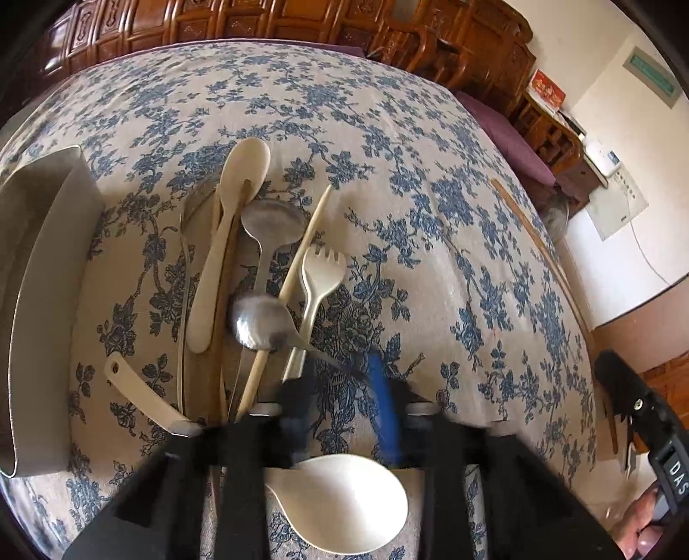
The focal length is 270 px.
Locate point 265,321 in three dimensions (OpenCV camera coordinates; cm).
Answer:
(-3.9, 1.4, 12.7)

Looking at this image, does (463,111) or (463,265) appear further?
(463,111)

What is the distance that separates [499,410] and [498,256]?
146 mm

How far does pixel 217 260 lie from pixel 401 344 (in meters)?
0.120

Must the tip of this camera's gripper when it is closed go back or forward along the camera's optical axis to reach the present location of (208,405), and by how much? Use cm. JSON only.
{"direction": "back", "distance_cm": 1.8}

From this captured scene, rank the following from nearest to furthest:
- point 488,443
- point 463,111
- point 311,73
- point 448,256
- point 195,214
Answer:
point 488,443, point 195,214, point 448,256, point 311,73, point 463,111

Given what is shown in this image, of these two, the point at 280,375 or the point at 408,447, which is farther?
the point at 280,375

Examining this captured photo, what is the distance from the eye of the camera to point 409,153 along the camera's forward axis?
0.253 m

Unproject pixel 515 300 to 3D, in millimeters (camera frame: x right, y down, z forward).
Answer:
(160, 6, 210)

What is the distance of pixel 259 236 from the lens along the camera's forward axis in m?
0.153

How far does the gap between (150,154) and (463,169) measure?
1.117ft

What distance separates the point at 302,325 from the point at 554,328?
0.866ft

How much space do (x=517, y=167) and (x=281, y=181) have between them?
92.5 centimetres

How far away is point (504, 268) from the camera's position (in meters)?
0.223

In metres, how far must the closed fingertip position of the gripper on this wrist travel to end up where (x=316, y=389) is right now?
0.022

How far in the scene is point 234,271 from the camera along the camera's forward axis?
0.476ft

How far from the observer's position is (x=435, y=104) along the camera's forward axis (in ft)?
1.233

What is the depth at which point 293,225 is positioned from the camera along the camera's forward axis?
0.543 ft

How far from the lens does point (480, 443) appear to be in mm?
68

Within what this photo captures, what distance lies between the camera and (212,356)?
4.74 inches

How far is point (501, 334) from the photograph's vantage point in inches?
7.41

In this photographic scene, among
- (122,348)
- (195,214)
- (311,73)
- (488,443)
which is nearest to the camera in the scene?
(488,443)

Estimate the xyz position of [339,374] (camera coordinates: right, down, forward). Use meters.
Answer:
(-0.003, 0.045, 0.140)

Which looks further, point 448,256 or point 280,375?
point 448,256

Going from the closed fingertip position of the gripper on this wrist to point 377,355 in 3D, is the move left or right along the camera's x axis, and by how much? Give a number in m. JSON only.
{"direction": "right", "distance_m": 0.019}

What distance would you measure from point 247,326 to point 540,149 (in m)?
1.392

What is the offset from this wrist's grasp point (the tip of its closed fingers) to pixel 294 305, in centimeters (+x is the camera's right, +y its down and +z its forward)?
(-2.8, -2.8, 1.8)
